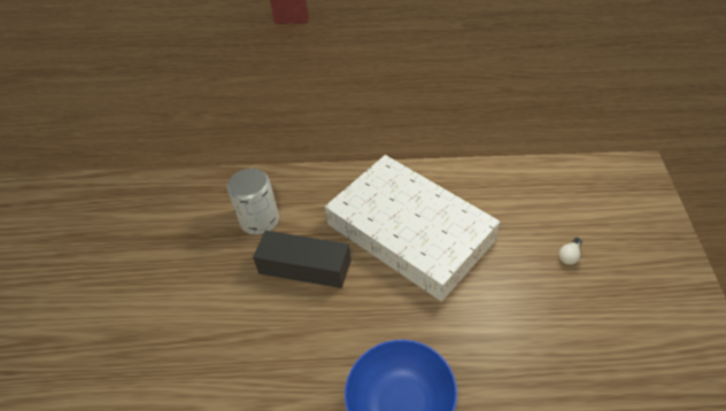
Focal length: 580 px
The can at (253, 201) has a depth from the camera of 104.3 cm.
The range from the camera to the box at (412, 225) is 103.8 cm.
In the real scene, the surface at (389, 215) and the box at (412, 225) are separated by 4.8 cm, point to point.
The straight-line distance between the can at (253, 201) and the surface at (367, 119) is 147.5 cm.
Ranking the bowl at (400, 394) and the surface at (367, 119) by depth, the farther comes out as the surface at (367, 119).
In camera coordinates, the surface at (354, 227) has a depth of 105.1 cm.
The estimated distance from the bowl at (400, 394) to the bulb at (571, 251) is 38.4 cm.
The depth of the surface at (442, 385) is 87.8 cm.
